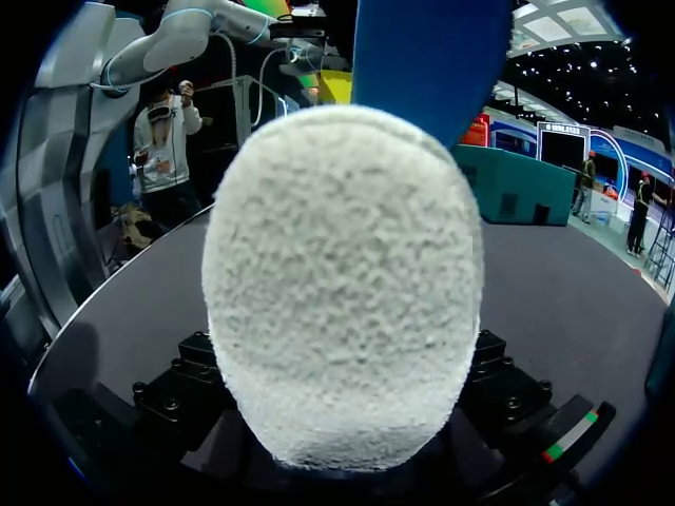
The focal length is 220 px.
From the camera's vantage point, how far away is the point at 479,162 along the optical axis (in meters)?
0.377

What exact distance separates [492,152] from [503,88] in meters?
8.902

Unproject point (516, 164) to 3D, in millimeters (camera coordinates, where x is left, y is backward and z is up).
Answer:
(-318, -300, 143)

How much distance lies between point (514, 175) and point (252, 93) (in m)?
5.105

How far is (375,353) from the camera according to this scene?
4.2cm

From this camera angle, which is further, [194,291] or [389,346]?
[194,291]

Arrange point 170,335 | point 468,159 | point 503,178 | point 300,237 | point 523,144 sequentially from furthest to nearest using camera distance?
point 523,144 > point 468,159 > point 503,178 > point 170,335 > point 300,237

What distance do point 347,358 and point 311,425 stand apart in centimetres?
2.4

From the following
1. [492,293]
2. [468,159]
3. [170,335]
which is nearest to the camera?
[170,335]

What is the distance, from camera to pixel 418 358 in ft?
0.143

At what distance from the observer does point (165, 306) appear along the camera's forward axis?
16.2 cm

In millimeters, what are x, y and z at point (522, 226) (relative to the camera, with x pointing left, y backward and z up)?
(-366, -346, 34)

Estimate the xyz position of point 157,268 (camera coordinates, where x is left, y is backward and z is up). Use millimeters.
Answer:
(252, -226, -35)

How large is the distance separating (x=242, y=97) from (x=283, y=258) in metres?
5.073

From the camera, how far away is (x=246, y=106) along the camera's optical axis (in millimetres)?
3682

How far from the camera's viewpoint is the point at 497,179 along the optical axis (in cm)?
32.6

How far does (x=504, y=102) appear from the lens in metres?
5.173

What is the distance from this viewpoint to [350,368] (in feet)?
0.139

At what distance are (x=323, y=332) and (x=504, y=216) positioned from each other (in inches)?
17.35

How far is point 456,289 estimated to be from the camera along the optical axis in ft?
0.142

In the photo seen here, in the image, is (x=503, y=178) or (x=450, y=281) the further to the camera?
(x=503, y=178)

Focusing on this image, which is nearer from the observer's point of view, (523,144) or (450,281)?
(450,281)

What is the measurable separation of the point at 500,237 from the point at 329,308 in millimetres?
360
